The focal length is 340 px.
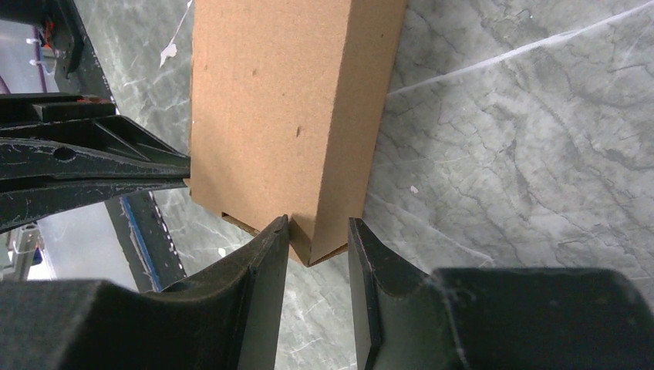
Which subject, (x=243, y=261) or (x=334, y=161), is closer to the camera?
(x=243, y=261)

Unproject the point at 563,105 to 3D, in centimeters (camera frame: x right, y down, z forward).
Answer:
(8.6, -2.9, 12.4)

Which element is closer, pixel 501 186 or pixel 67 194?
pixel 501 186

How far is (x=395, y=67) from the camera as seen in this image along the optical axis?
0.531 ft

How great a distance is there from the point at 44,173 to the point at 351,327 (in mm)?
192

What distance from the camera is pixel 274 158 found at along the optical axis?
14.8 centimetres

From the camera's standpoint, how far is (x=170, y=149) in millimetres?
232

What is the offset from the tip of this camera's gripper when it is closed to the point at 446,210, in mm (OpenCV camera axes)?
(59, -6, 9)

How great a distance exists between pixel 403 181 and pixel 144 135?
184 mm

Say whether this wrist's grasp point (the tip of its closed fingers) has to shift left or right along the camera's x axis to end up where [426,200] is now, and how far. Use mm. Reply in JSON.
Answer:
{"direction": "right", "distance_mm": 51}

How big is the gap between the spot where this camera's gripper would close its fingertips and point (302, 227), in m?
0.009

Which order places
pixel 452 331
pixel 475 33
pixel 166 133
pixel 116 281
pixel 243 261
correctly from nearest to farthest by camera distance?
pixel 452 331, pixel 243 261, pixel 475 33, pixel 166 133, pixel 116 281

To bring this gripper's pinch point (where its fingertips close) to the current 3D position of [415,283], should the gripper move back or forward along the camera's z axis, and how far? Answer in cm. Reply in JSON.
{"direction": "back", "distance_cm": 7.5}

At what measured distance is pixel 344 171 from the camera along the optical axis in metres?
0.15

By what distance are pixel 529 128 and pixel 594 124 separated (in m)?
0.02

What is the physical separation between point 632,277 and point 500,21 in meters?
0.11

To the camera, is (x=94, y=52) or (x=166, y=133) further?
(x=94, y=52)

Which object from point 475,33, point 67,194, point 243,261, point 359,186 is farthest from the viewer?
point 67,194

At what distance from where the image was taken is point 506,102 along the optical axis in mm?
135

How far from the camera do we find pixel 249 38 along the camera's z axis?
0.15 metres

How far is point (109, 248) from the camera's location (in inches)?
17.21

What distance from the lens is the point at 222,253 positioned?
27.8 cm

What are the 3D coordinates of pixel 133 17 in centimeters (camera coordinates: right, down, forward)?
(-18.7, -15.6, 31.1)

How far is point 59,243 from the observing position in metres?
0.60

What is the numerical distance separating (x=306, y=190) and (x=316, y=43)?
0.06 m

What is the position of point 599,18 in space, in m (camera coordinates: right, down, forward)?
(0.092, -0.057, 0.114)

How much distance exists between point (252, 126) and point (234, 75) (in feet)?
0.08
